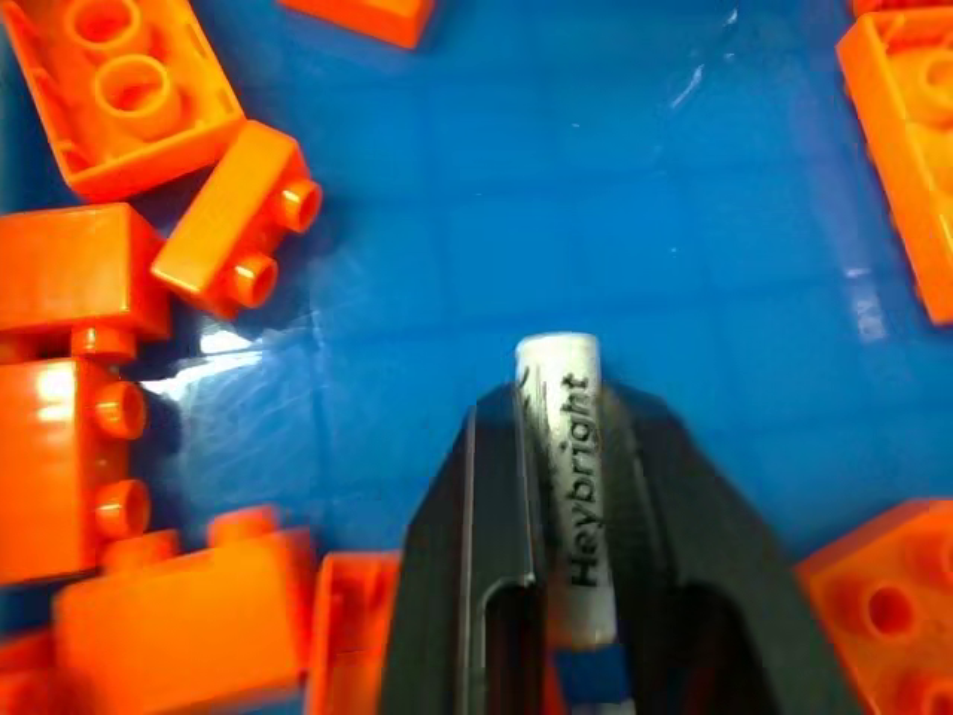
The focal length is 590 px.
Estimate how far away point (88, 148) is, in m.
0.100
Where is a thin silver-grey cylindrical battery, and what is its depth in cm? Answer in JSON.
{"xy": [557, 365], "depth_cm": 9.4}
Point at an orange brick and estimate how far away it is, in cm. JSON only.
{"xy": [203, 629], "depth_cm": 8.1}
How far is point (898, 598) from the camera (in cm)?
9.2
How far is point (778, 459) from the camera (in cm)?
10.8
